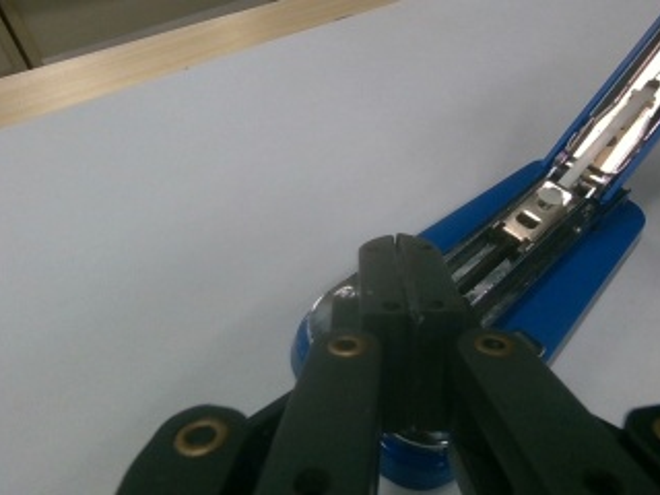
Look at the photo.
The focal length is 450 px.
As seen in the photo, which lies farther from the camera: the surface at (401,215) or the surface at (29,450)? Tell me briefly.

The surface at (401,215) is the more distant one.

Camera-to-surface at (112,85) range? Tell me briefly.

Roughly 27.9 centimetres from the viewpoint.

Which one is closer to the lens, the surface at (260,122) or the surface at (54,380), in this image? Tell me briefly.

The nearer one is the surface at (54,380).

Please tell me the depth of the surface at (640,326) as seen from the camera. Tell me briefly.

That's 13.8 centimetres.

